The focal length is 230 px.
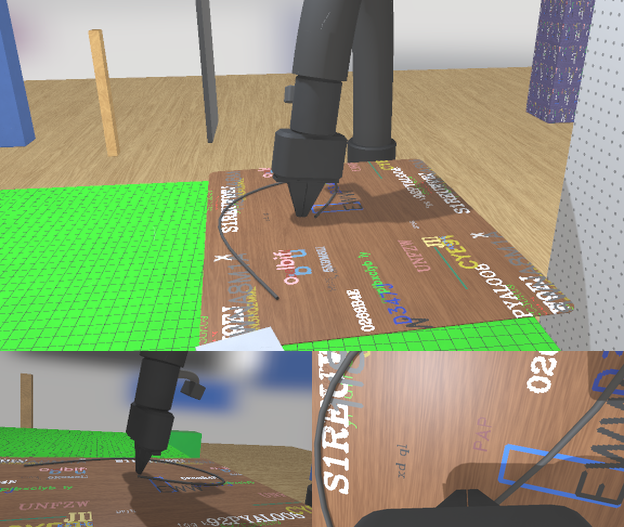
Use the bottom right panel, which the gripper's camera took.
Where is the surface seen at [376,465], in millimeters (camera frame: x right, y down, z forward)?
(-64, 18, 159)

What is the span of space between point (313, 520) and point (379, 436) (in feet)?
0.33

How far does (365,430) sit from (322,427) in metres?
0.03

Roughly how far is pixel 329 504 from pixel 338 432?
0.06m

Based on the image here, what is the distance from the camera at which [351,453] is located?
0.16 m

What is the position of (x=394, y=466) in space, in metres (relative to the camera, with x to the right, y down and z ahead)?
(-0.051, 0.019, 0.157)

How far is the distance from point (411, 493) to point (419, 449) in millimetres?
34

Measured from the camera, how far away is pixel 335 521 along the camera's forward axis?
0.18 metres

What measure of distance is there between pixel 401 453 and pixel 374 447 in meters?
0.02

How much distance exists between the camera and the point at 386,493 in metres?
0.17

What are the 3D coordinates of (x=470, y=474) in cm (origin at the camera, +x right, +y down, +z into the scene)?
(0.1, 2.3, 15.0)

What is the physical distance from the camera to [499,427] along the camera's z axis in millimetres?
139

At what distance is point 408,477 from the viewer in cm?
15.8

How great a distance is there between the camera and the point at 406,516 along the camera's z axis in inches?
3.22

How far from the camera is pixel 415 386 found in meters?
0.14

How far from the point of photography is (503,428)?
139 millimetres

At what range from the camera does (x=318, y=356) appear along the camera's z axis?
14.3cm

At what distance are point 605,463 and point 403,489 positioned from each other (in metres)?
0.13
